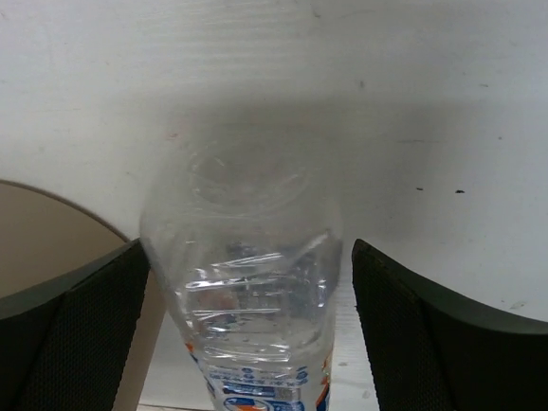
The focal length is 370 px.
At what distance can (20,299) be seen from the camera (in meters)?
0.085

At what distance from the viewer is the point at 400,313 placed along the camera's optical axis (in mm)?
96

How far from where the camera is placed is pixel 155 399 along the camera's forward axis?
0.346 meters

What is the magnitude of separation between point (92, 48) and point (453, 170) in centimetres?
14.8

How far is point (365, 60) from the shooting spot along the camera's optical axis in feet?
0.420

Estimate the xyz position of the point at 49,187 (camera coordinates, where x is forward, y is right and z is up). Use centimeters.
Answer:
(18.2, -11.2, 0.9)

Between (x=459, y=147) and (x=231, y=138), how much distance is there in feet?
0.297

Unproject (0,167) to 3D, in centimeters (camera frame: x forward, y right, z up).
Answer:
(17.6, -13.3, 1.9)

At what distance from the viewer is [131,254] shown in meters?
0.130

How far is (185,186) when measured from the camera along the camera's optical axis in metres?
0.161

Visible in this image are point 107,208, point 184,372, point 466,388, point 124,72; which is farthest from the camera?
point 184,372

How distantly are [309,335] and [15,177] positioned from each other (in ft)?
0.525

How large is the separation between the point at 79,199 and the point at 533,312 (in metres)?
0.251

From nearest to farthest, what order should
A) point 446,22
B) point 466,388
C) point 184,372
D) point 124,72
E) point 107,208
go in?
point 466,388
point 446,22
point 124,72
point 107,208
point 184,372

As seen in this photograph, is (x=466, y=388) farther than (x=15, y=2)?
No

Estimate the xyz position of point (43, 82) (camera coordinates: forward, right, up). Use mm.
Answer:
(145, -93, 49)

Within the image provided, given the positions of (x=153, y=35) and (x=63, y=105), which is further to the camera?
(x=63, y=105)

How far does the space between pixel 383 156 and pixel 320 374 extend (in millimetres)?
96

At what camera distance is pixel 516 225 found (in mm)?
168

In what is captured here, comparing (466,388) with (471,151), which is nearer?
(466,388)

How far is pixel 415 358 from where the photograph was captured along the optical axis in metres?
0.087

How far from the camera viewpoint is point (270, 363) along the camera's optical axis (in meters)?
0.147
